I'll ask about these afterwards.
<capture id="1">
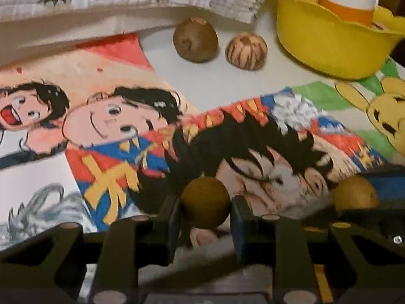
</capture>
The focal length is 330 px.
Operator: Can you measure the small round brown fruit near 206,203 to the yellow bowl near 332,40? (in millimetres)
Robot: 308
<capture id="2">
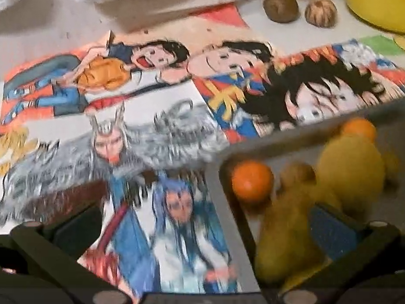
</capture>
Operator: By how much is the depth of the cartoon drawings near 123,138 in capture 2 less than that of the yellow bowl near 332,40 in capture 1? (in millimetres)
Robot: 50
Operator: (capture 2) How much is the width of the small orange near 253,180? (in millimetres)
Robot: 34
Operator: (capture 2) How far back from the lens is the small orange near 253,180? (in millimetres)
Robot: 248
